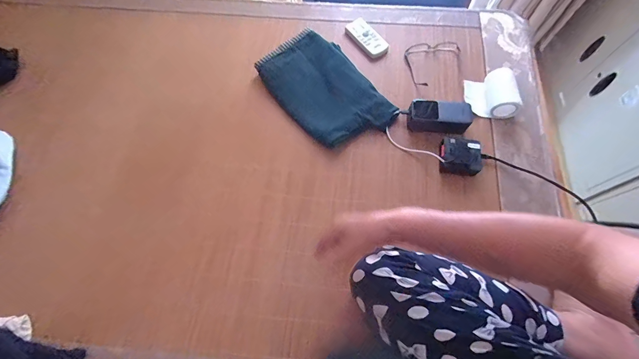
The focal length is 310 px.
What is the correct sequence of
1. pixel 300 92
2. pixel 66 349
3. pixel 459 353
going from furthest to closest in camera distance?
pixel 300 92 → pixel 66 349 → pixel 459 353

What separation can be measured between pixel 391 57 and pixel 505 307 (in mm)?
596

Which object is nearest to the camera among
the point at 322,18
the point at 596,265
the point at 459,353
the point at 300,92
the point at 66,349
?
the point at 596,265

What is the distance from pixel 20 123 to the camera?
2.451 feet

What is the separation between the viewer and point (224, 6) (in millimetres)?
845

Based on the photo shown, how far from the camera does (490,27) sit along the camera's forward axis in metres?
0.784

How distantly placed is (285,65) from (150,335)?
63.4cm

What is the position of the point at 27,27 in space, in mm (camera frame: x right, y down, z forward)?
(-756, -393, 795)

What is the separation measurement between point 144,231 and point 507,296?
0.689 m

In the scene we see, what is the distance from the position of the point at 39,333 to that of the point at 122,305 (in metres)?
0.137

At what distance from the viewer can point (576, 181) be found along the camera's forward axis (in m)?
1.117

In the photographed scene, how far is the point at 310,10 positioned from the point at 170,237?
2.219 ft

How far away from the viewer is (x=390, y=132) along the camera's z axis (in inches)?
27.21

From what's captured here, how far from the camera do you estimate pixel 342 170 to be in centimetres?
67.0

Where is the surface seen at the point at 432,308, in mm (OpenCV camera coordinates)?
(158, 181, 430)

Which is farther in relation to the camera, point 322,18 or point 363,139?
point 322,18

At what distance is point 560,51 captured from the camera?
1.152 meters

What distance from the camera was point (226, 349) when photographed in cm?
54.3

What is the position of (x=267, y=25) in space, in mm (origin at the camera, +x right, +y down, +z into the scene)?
(-143, -423, 844)

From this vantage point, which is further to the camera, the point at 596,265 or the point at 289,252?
the point at 289,252

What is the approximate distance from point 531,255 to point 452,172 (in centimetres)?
32.7

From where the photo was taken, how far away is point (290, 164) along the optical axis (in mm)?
680

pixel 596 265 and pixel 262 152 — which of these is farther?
pixel 262 152
